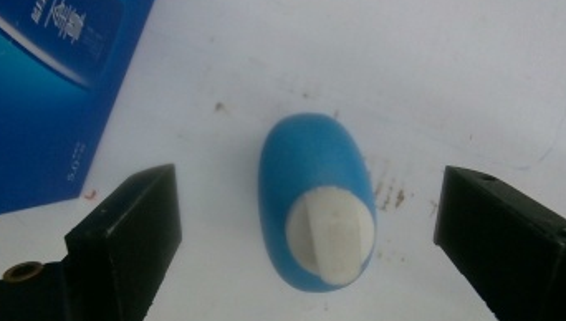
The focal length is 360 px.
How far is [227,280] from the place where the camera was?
1.038 ft

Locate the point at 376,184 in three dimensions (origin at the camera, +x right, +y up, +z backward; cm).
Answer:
(8.4, -2.2, -32.5)

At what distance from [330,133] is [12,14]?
6.16 inches

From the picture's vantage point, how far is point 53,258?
1.004 ft

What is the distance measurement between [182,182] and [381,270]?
7.70 inches

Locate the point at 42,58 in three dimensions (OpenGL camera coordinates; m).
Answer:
(-0.133, 0.056, -0.195)

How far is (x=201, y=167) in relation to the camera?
1.029 ft

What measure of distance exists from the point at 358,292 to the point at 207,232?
14.7 centimetres

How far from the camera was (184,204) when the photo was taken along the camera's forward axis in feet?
1.027

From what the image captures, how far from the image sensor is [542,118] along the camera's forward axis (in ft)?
1.097

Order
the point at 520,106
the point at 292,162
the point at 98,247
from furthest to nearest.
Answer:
1. the point at 520,106
2. the point at 292,162
3. the point at 98,247

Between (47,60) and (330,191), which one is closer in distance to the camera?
(330,191)

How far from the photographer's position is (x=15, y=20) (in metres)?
0.167

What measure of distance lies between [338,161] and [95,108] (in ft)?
0.696

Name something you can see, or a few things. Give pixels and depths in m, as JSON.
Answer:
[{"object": "upright blue bottle", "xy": [316, 201], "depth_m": 0.135}, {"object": "white cap", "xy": [331, 234], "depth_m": 0.126}]

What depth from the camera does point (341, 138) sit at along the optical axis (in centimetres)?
16.6

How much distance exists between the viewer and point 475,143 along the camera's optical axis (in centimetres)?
33.1

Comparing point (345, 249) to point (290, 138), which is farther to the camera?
point (290, 138)
